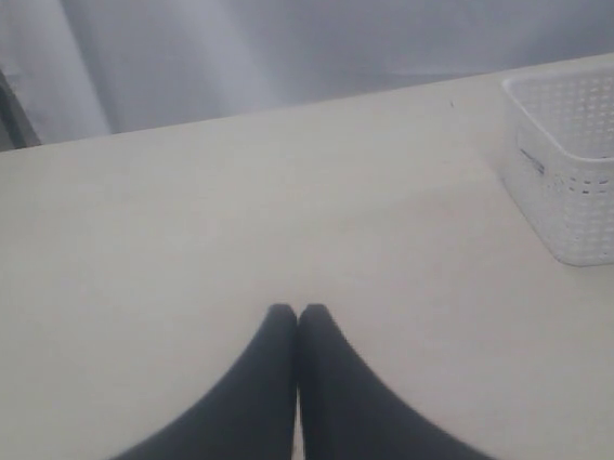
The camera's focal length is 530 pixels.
the depth at pixel (291, 349)? Tell me briefly.

The depth of pixel (291, 349) is 9.5 centimetres.

the depth at pixel (218, 37)? Tell me briefly.

The depth of pixel (218, 37) is 72.5 centimetres.

the depth at pixel (248, 71)? Tell me briefly.

The depth of pixel (248, 71) is 75.6 centimetres.

